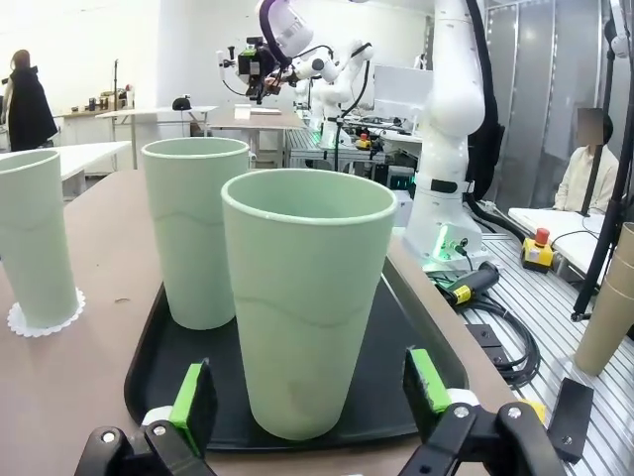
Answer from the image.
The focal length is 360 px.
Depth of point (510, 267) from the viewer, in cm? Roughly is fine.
81

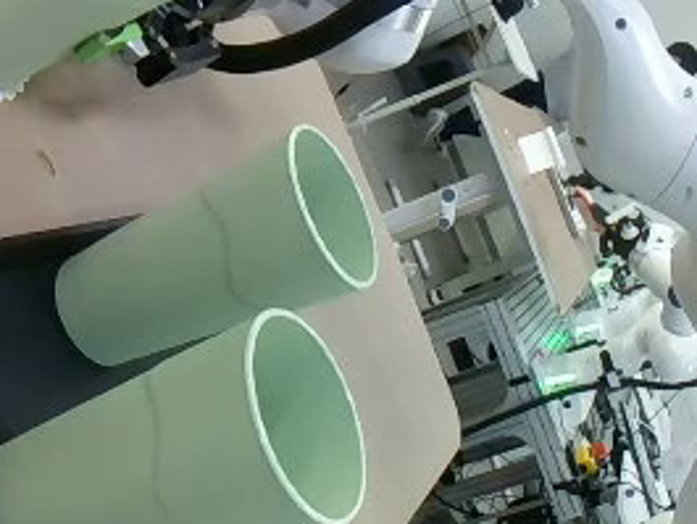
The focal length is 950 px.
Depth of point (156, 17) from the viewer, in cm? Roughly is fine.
54

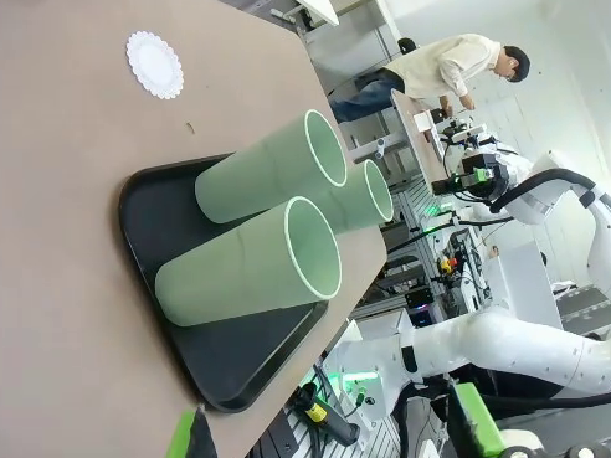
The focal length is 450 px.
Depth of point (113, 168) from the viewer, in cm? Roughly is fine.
39

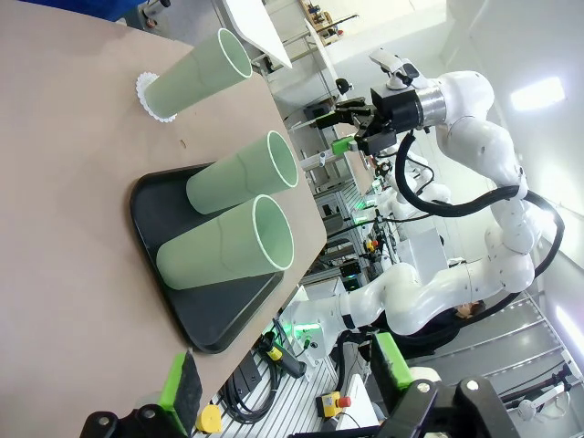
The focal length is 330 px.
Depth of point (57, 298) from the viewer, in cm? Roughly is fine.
25

